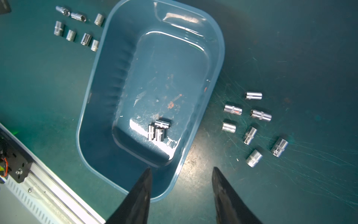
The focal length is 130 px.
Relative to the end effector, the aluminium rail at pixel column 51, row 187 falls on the left.
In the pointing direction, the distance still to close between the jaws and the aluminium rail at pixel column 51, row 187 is 12.6 cm.
